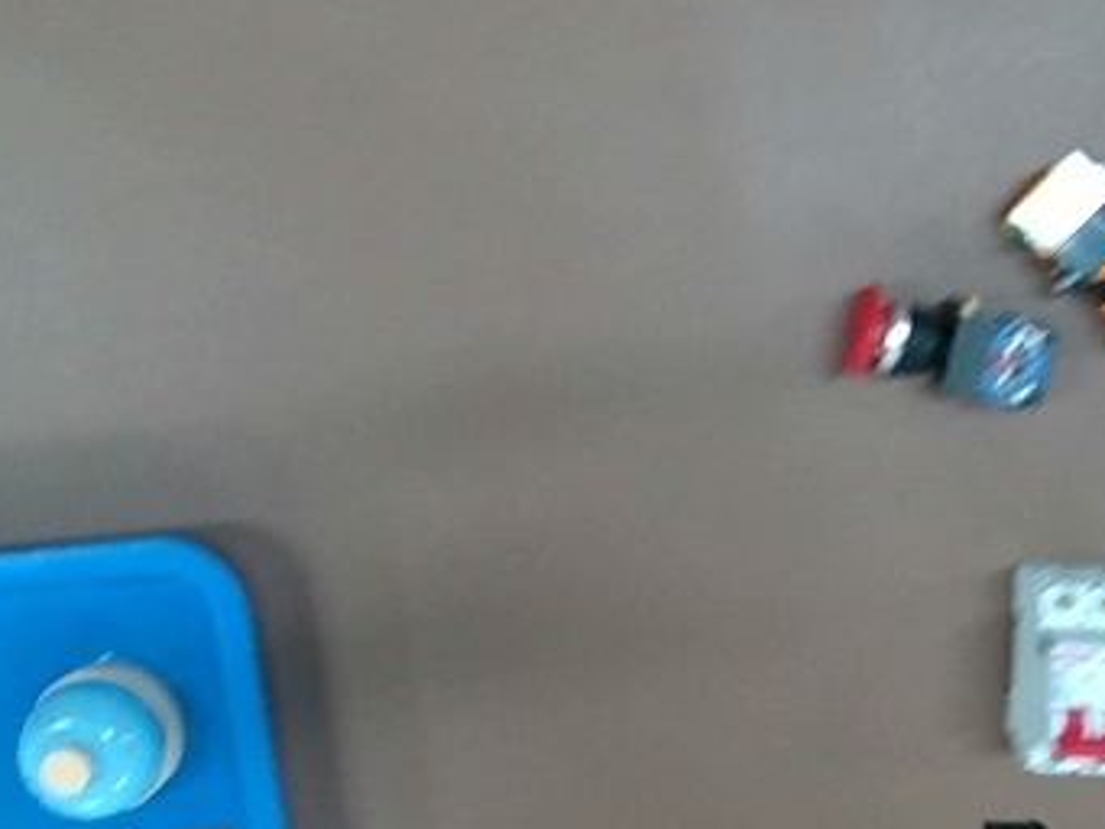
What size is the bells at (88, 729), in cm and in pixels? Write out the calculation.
True size ≈ 6.1 cm
Opposite edges: (48, 689), (151, 792)
Apparent size = sqrt((151 - 48)^2 + (792 - 689)^2) = 146 px
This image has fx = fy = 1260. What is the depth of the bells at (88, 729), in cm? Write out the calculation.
Distance from the camera = focal length * true size / apparent size = 1260 * 6.1 / 146 = 52.6 cm
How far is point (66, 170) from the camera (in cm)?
52.5
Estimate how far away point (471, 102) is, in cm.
51.6
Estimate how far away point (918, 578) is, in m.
0.533
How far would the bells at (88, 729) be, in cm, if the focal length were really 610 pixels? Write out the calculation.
Distance from the camera = focal length * true size / apparent size = 610 * 6.1 / 146 = 25.5 cm
